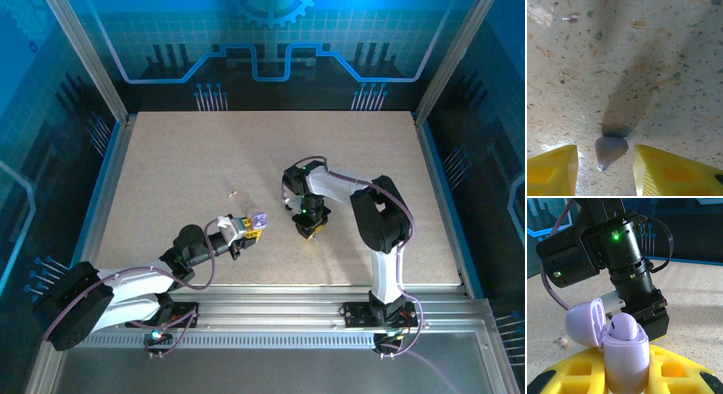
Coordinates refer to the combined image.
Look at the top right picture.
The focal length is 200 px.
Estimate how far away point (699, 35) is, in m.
0.064
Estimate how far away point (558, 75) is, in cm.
7.9
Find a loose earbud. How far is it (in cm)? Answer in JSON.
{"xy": [610, 151], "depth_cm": 9.1}
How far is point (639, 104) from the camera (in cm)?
8.6
